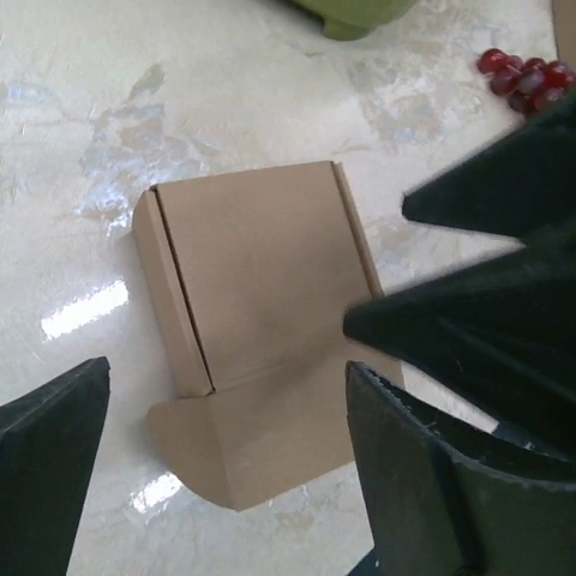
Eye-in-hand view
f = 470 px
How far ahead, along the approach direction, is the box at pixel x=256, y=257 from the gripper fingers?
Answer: 0.088 m more.
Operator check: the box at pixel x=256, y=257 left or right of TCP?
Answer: For the box at pixel x=256, y=257, it's right.
